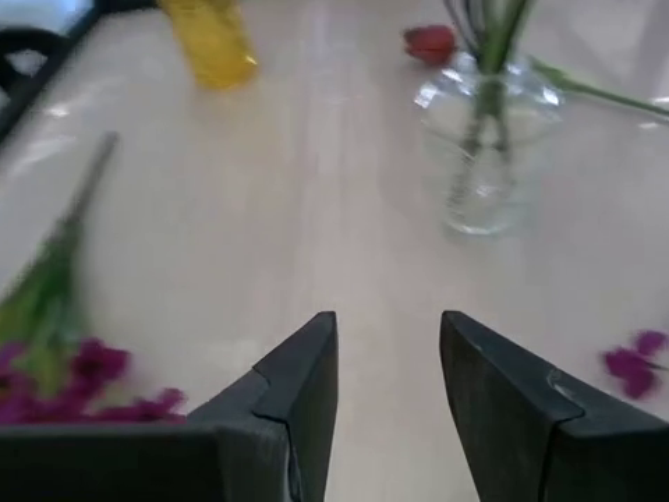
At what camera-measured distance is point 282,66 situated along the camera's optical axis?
448 millimetres

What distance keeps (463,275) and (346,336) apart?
0.077 meters

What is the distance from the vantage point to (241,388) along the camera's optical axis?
69 millimetres

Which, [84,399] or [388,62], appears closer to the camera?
[84,399]

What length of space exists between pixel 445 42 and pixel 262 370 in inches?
14.81

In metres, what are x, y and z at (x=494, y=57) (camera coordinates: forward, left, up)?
(0.206, -0.074, 0.089)

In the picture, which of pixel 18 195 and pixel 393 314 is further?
pixel 18 195

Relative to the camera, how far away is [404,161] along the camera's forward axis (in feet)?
1.088

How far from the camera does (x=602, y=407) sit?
6.0 cm

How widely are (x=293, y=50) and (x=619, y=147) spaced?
1.036 ft

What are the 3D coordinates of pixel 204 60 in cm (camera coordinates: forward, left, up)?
(40.4, 11.5, 16.9)

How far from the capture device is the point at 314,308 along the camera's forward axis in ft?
0.874

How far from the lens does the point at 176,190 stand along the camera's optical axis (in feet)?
1.172

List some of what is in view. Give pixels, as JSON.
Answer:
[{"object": "clear vase", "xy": [482, 140]}]

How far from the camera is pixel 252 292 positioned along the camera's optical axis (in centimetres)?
28.2

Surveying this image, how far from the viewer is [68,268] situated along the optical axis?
1.018 ft

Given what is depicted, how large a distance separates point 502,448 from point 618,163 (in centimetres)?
28.8

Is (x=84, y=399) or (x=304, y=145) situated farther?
(x=304, y=145)
